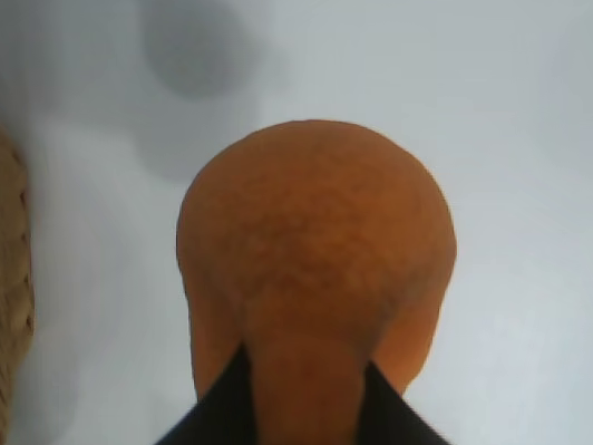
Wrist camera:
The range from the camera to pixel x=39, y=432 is 33.6 centimeters.
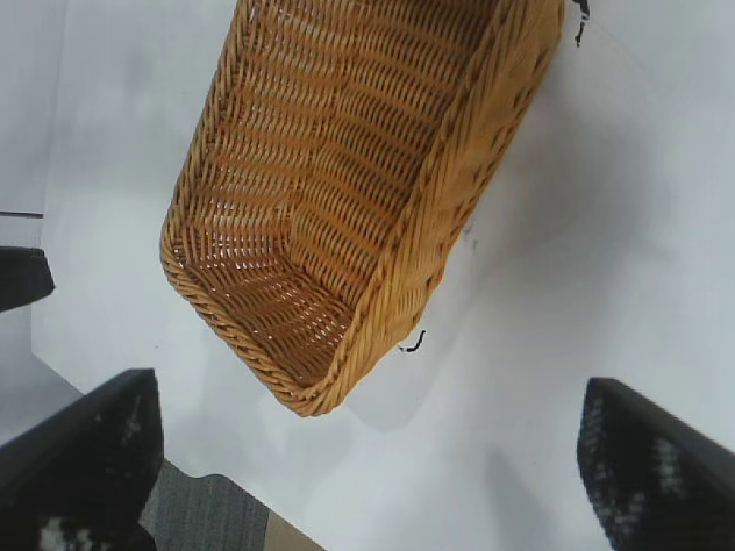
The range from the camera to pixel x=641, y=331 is 28.8 centimeters.
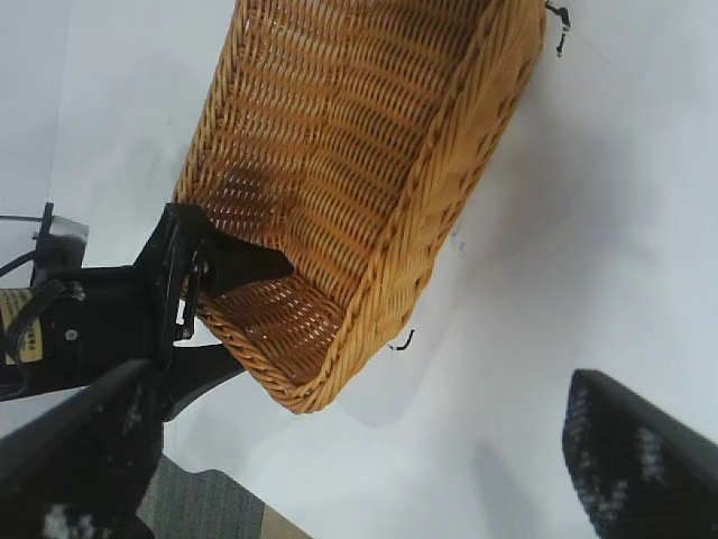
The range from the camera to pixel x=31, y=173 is 70.6 centimeters.
